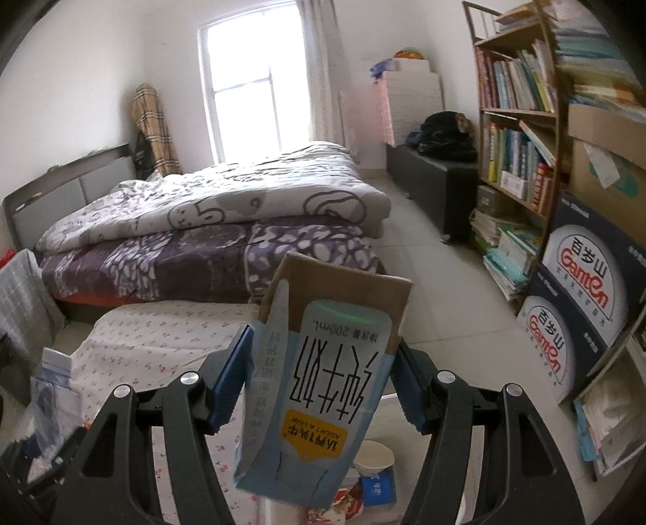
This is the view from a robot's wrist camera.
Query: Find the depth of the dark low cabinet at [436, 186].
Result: 105.8 centimetres
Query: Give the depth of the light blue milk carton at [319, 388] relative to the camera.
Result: 8.3 centimetres
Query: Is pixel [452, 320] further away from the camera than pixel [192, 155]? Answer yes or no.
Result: No
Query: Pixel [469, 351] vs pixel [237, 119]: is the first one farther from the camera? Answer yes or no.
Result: No
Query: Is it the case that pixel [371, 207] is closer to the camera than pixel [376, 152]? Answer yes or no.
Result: Yes
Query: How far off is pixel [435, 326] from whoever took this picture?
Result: 71.1 centimetres
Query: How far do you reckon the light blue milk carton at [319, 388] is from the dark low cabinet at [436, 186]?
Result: 121.1 centimetres
